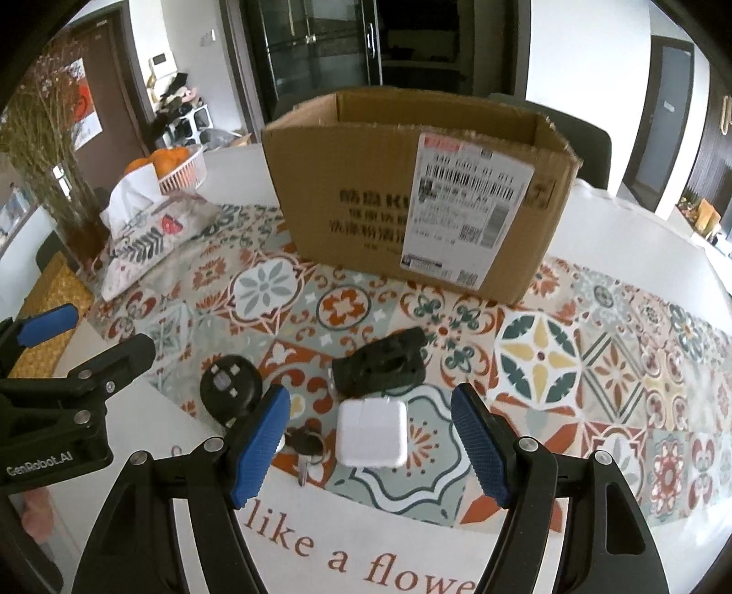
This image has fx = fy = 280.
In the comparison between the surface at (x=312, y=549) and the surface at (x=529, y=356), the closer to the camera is the surface at (x=312, y=549).
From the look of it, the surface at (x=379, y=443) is 158 mm from the camera.
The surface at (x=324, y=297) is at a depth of 266 mm.
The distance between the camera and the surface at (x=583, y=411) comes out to 176 mm.
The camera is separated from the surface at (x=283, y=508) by 158 mm.
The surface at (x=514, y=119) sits 209 mm from the camera.
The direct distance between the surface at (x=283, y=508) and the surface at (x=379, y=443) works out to 88 mm.
